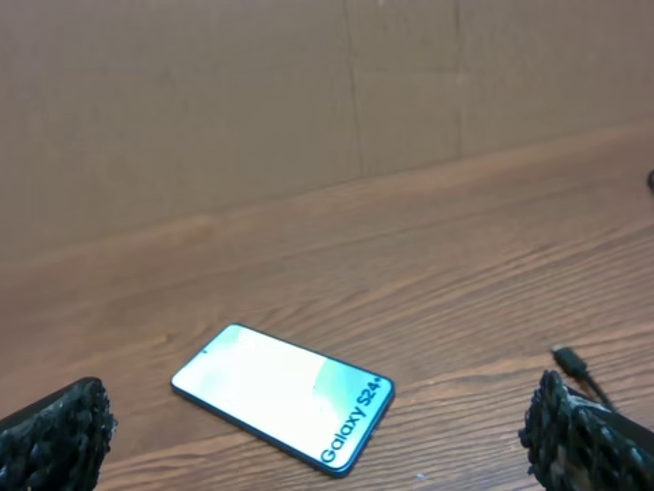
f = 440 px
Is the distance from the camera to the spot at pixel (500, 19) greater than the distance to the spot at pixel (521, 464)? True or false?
True.

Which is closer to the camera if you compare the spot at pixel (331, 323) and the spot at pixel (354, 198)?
spot at pixel (331, 323)

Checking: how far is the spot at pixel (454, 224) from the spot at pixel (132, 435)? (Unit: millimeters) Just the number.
363

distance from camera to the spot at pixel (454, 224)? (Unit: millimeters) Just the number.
485

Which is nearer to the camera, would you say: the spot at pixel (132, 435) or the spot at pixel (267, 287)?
spot at pixel (132, 435)

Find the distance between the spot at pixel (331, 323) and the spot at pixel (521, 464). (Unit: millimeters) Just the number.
176

